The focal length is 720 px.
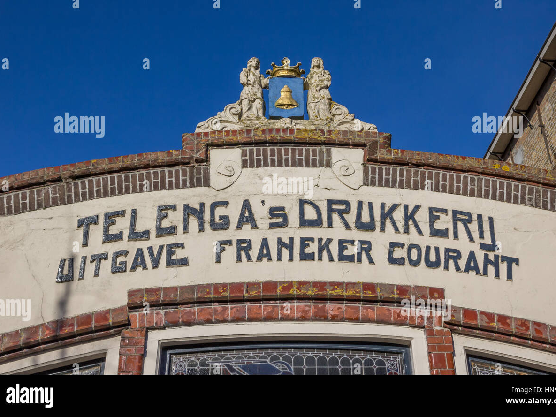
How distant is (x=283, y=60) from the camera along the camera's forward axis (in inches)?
388

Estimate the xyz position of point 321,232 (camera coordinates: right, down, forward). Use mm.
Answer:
(504, 276, 8299)

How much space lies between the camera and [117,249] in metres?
8.29

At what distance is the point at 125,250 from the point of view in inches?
326

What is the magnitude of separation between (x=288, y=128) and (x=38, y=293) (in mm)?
3536

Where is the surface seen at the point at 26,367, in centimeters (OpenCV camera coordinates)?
(-271, 172, 778)

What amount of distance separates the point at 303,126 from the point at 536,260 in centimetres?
326

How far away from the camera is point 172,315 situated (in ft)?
25.8

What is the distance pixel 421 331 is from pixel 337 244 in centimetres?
135

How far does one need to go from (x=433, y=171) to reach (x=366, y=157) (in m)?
0.85

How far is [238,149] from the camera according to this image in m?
8.84

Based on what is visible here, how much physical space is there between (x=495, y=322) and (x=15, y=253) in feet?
18.2

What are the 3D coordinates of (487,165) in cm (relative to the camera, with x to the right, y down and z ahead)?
(259, -53, 885)

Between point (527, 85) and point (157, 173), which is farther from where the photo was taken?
point (527, 85)

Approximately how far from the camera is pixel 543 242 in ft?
28.0

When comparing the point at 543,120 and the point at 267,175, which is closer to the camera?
the point at 267,175

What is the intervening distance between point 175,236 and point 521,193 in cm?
424

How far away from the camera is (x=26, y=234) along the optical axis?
8541 mm

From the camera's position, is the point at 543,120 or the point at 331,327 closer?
the point at 331,327

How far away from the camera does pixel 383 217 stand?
841 cm
